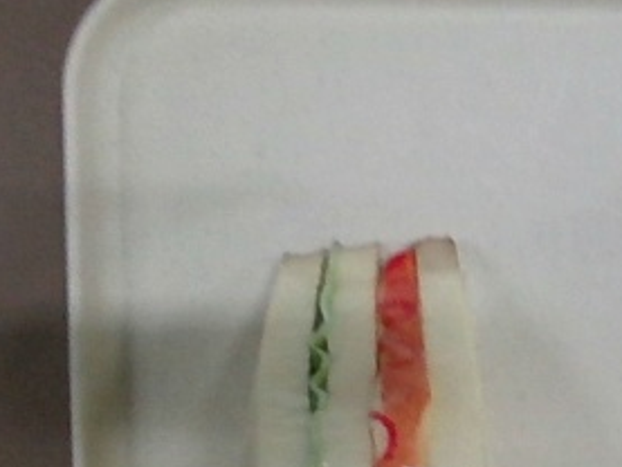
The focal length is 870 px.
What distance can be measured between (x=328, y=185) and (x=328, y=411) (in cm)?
7.2

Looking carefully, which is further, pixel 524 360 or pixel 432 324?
pixel 524 360

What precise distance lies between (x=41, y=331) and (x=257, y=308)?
5.9cm

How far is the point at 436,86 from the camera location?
236 millimetres

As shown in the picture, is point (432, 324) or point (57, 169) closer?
point (432, 324)

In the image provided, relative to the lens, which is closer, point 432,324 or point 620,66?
point 432,324

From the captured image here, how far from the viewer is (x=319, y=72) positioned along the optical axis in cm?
23.8

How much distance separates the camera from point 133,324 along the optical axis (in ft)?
0.794

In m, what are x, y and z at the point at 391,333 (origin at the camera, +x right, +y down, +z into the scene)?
(0.019, 0.024, 0.205)

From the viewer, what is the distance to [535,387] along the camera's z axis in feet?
0.762

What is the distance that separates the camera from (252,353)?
0.782 feet

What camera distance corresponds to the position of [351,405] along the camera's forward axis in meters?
0.187

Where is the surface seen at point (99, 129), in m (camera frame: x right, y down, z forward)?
(-0.054, -0.027, 0.241)

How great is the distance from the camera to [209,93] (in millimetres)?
240

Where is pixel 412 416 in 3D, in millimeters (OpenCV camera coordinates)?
(22, 39, 183)

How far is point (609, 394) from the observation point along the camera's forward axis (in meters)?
0.230

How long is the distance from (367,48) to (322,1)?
17 mm

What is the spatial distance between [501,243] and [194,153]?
0.086 meters

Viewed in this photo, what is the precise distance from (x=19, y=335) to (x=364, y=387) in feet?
0.349

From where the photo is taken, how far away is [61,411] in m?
0.247

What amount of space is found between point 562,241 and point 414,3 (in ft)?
0.249
